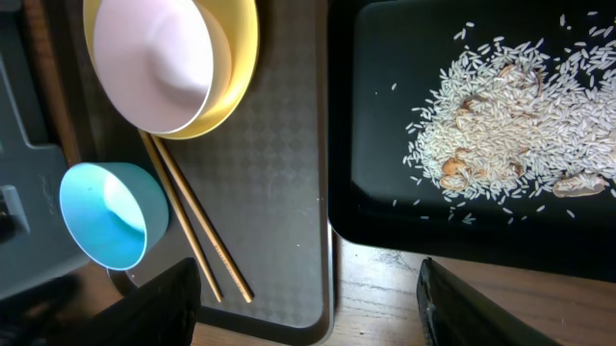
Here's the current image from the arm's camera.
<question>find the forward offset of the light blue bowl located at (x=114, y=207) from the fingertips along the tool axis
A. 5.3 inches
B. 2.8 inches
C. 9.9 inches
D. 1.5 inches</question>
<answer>C</answer>
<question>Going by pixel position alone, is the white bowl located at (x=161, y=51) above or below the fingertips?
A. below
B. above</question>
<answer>B</answer>
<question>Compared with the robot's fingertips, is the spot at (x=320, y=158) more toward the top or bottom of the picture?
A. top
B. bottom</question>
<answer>A</answer>
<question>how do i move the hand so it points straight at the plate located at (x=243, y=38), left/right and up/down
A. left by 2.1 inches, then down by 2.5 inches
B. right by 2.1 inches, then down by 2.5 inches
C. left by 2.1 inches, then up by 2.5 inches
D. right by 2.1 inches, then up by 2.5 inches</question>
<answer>C</answer>
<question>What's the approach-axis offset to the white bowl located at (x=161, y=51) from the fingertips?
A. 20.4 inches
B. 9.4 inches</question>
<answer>B</answer>
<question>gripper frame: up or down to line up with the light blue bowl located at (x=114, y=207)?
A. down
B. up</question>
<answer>A</answer>
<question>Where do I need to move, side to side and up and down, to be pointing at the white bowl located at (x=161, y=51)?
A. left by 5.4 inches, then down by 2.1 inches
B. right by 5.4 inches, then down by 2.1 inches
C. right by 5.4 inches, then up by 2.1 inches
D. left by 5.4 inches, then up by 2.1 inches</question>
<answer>D</answer>
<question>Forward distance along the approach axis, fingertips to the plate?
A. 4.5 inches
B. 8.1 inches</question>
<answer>B</answer>
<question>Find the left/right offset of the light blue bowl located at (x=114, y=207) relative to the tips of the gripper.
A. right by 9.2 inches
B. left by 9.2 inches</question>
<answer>B</answer>
